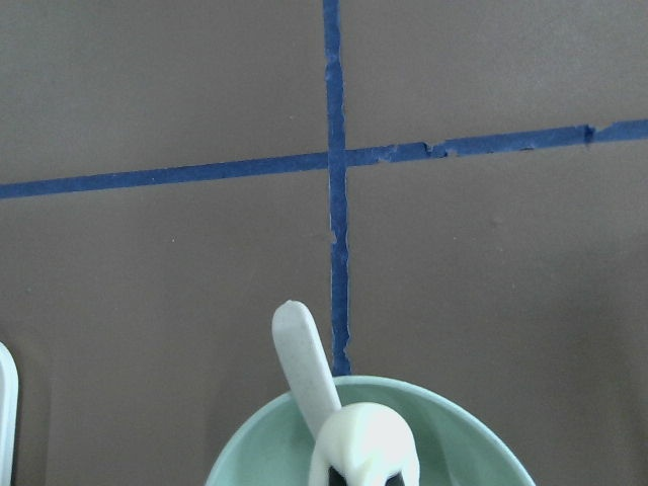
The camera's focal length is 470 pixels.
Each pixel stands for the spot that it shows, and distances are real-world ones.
The distance separating pixel [460, 64] and pixel [291, 49] is roughly 9.9 cm.
In camera coordinates, pixel [108, 471] has a depth of 25.9 cm.
From where the picture was taken, pixel [460, 64] is about 25.4 cm away.
The additional distance from the camera to pixel [11, 403], beyond pixel [465, 240], is 3.6 cm.
Pixel [356, 219] is at a depth of 25.2 cm.
